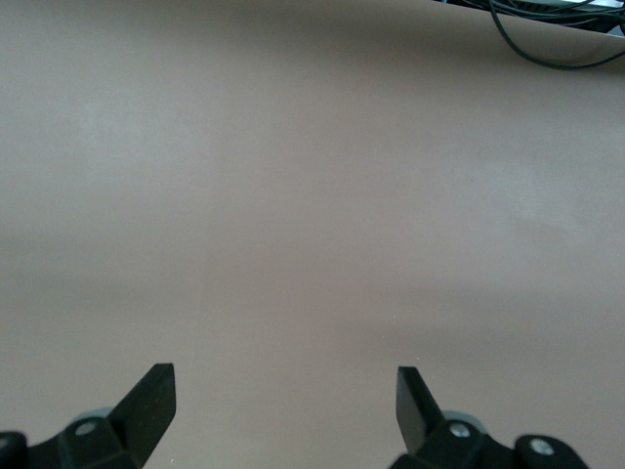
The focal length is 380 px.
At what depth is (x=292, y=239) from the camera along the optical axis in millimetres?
571

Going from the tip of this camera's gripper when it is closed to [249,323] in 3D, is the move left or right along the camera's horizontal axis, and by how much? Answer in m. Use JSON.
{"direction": "left", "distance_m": 0.090}

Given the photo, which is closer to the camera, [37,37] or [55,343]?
[37,37]

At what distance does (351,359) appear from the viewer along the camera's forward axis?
1.946 ft

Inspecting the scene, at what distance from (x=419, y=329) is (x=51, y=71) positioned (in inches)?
26.16

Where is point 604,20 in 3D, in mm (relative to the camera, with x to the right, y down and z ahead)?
(431, -322, 561)

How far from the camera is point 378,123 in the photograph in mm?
557

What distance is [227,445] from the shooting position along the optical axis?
601mm

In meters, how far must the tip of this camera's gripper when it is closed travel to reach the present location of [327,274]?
0.415

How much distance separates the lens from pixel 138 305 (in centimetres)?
57.4

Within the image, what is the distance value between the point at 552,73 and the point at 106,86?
0.654m

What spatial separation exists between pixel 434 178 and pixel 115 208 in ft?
1.566

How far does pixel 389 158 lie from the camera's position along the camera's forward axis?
1.847 ft

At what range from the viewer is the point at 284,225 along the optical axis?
0.568m

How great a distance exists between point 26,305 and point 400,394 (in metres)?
0.637

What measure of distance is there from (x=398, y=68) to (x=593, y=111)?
303mm

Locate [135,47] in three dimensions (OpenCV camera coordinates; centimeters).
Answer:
(-25.7, -27.0, 53.5)

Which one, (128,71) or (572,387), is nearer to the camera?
(128,71)

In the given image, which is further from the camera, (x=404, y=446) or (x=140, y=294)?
(x=404, y=446)

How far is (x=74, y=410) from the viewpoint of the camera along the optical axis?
0.587 metres

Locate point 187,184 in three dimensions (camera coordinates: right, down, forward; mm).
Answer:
(-189, -77, 558)

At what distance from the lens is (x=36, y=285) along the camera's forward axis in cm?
56.6

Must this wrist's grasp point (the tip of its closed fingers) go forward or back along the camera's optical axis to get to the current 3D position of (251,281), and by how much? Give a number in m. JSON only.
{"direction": "forward", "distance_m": 0.412}

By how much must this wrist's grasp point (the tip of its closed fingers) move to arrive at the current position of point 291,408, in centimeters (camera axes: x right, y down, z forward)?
(-2.7, 21.5, 43.5)

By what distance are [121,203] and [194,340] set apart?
0.767ft
